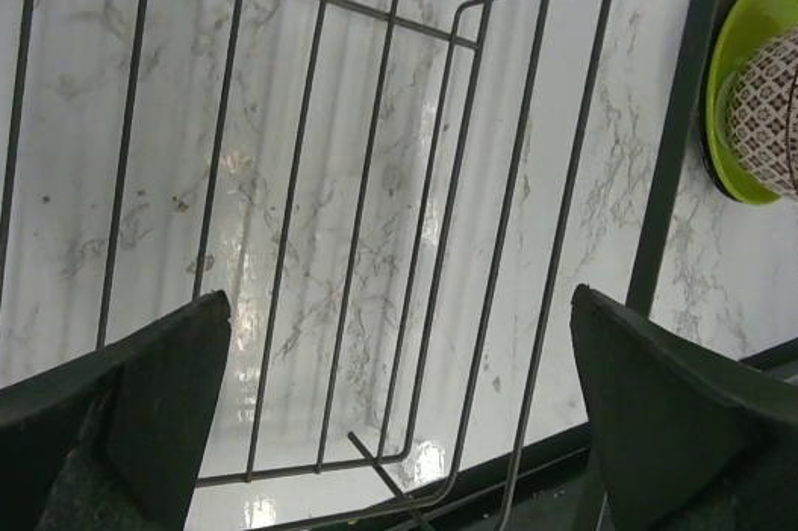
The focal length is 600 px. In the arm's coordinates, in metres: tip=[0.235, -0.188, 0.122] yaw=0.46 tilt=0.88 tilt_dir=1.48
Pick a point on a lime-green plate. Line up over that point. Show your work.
Lime-green plate: pixel (782, 0)
Spot straight below the gripper: (254, 239)
Error right in the picture ≈ 0.344 m
Error up in the picture ≈ 0.127 m
Picture right, in the arm's axes = (cos(yaw), sin(yaw)) = (cos(0.46), sin(0.46)) = (0.896, 0.444)
Picture up, in the arm's axes = (-sin(yaw), cos(yaw)) = (-0.444, 0.896)
Move = error right × picture right + error up × picture up = 0.344 × (0.896, 0.444) + 0.127 × (-0.444, 0.896) = (0.252, 0.267) m
Target = tip + move = (0.235, -0.188) + (0.252, 0.267) = (0.487, 0.079) m
Distance to move = √(0.252² + 0.267²) = 0.367 m
Lined up already (within 0.02 m)? 0.367 ≥ 0.02, so no
